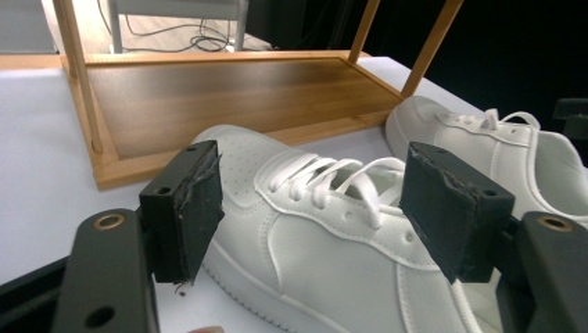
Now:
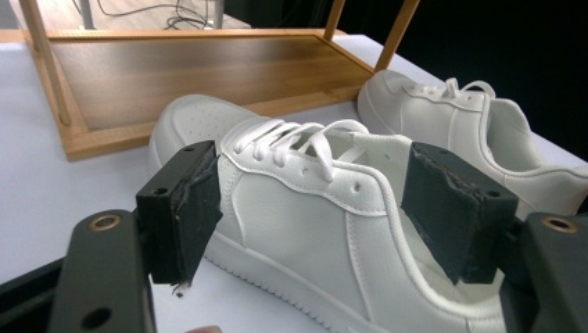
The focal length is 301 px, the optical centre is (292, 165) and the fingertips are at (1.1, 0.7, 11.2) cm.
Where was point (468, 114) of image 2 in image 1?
[512, 148]
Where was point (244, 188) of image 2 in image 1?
[281, 230]
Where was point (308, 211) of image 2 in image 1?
[352, 259]
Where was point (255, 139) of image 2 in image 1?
[290, 176]
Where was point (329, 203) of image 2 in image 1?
[377, 252]
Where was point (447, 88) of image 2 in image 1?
[486, 118]
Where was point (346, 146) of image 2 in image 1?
[386, 185]
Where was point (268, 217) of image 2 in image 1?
[307, 263]
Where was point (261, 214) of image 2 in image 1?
[299, 259]
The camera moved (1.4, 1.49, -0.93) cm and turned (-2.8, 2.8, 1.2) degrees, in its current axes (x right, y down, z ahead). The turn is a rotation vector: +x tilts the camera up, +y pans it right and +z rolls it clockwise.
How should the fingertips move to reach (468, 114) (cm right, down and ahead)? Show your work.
Same point in image 1: (512, 148)
Lens distortion: small
Corrected for the turn = (512, 148) rotated by (2.8, -2.8, -1.2) degrees = (491, 130)
Parallax in x = 491 - 468 = 23 px
Pixels from centre = 491 - 292 = 199 px
Depth = (focal length * move right - pixels from centre * move ahead) / parallax = (301 * 1.4 - 199 * (-0.93)) / 23 = (421.4 - (-185.07)) / 23 = 606.47 / 23 = 26.4 cm
Right of the camera = (x - centre x) * depth / focal length = (468 - 292) * 26.4 / 301 = 15.4 cm
Down from the camera = (y - centre y) * depth / focal length = (114 - 165) * 26.4 / 301 = -4.5 cm
Offset = (right, down, depth) - fingertips = (15.4, -4.5, 26.4) - (1.1, 0.7, 11.2) = (14.3, -5.2, 15.2) cm
If I closed now, would that point be between the fingertips? no
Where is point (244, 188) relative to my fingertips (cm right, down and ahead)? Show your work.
Same point in image 1: (281, 230)
Lens distortion: small
Corrected for the turn = (281, 230) rotated by (2.8, -2.8, -1.2) degrees = (268, 215)
Parallax in y = 215 - 188 = 27 px
Pixels from centre = 215 - 165 = 50 px
Depth = (focal length * move down - pixels from centre * move ahead) / parallax = (301 * 1.49 - 50 * (-0.93)) / 27 = (448.49 - (-46.5)) / 27 = 494.99 / 27 = 18.3 cm
Right of the camera = (x - centre x) * depth / focal length = (244 - 292) * 18.3 / 301 = -2.9 cm
Down from the camera = (y - centre y) * depth / focal length = (188 - 165) * 18.3 / 301 = 1.4 cm
Offset = (right, down, depth) - fingertips = (-2.9, 1.4, 18.3) - (1.1, 0.7, 11.2) = (-4.0, 0.7, 7.1) cm
If I closed now, would that point be between the fingertips? no
